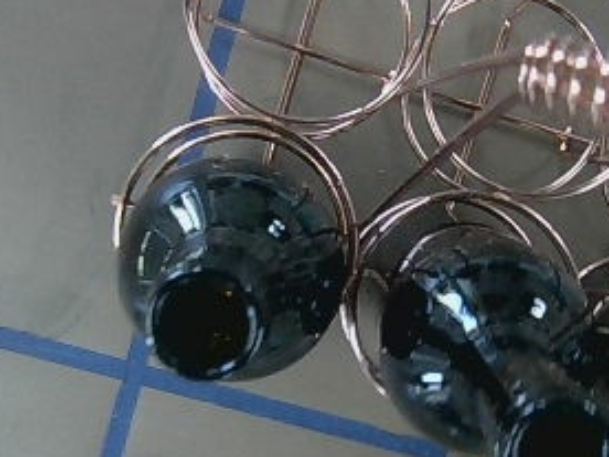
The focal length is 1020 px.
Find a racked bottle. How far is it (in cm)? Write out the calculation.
Location: (477, 310)
Edges: (455, 448), (556, 267)
Span in pixels = sqrt((556 - 455)**2 + (448 - 267)**2) = 207 px
Physical span ~ 6.7 cm
Depth = focal length * physical span / span in pixels = 1020 * 6.7 / 207 = 33.0 cm
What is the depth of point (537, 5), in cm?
47.2
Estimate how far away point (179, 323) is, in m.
0.23
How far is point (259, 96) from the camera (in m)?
0.47
